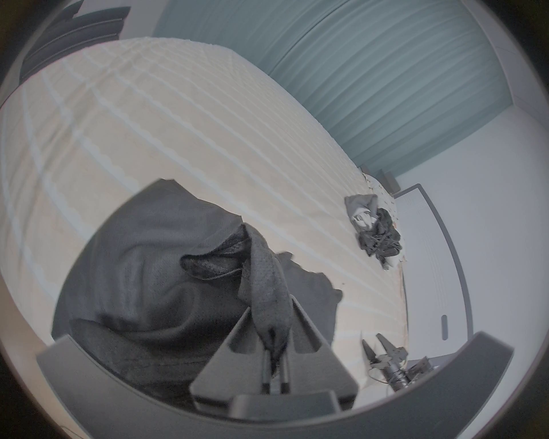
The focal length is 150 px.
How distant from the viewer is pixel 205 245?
0.143 metres

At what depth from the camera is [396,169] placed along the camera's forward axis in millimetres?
1344

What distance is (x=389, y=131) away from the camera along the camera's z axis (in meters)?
1.083

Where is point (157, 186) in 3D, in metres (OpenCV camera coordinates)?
(-0.136, -0.039, 0.145)

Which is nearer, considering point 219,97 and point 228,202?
point 228,202

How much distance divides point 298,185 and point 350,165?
86.0cm

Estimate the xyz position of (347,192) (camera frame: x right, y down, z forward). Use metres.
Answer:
(0.342, -0.128, 0.638)

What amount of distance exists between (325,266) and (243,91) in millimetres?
622

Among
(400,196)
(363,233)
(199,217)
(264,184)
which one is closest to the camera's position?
(199,217)

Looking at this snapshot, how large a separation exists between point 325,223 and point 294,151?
0.824 feet

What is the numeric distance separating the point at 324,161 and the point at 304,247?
46.8 centimetres

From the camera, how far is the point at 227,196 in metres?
0.229

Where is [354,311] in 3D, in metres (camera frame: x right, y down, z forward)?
(0.219, 0.248, 0.332)

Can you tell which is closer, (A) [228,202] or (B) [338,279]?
(A) [228,202]

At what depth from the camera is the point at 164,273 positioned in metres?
0.115

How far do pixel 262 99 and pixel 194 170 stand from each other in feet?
1.665

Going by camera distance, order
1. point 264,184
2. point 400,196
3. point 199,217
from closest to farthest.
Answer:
point 199,217 → point 264,184 → point 400,196

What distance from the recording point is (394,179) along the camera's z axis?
4.454 ft

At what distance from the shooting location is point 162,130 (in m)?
0.189

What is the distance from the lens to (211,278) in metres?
0.143

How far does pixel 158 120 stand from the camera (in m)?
0.189

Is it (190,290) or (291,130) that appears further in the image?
(291,130)

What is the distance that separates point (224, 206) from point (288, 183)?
18.7cm
